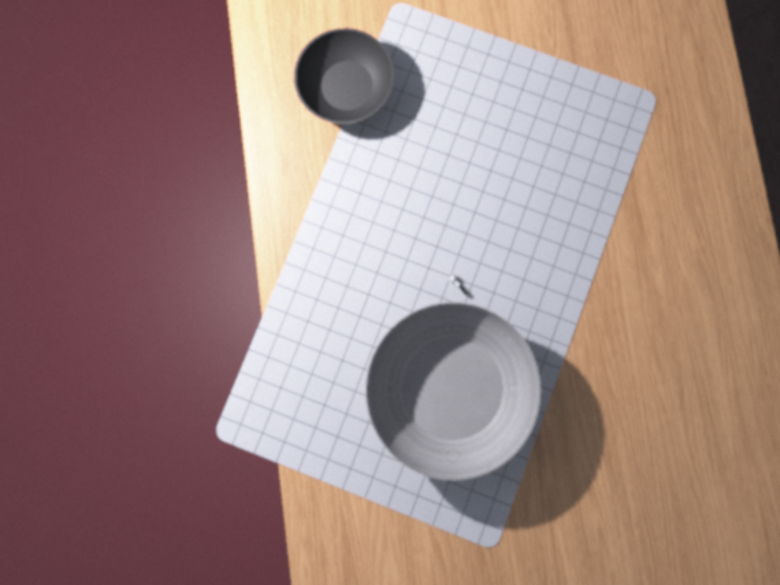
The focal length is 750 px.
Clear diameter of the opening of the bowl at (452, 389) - 178 mm
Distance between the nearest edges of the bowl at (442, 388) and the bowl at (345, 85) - 222 mm
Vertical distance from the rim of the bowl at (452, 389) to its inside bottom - 48 mm
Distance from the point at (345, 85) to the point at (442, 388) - 366 mm
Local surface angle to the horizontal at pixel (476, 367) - 0 degrees
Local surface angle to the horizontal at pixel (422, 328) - 48 degrees
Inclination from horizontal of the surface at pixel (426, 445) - 43 degrees
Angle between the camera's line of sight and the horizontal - 83 degrees
